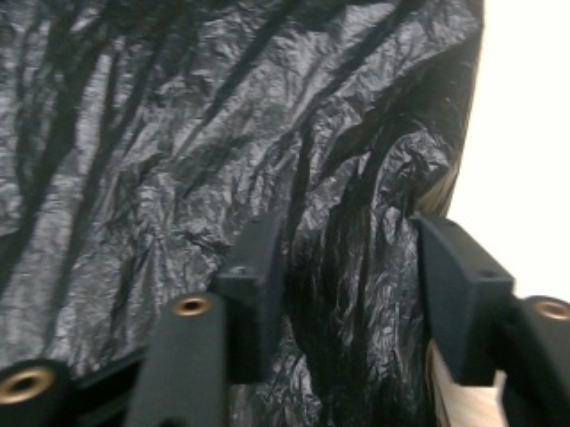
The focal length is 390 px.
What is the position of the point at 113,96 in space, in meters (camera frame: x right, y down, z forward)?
(-0.062, -0.043, 0.145)

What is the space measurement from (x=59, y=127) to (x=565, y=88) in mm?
184

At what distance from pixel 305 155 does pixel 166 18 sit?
11.1 centimetres

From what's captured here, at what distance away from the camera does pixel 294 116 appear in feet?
0.401

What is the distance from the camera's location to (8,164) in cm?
13.8

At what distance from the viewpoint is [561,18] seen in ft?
0.484

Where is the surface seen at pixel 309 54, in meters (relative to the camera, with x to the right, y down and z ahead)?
(0.009, -0.056, 0.135)

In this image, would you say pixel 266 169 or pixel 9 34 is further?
pixel 9 34

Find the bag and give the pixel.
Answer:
(351,232)

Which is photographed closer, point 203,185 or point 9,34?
point 203,185

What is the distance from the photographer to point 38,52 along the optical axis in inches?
6.54

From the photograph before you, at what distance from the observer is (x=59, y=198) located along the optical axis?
128mm

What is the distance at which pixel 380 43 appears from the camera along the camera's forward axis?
0.432ft

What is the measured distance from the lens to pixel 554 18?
0.148m

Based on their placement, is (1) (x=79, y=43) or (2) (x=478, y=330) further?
(1) (x=79, y=43)

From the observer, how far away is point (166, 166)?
0.406ft

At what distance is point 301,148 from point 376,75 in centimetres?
3.6

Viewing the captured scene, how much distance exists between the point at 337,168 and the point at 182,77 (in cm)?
7.3
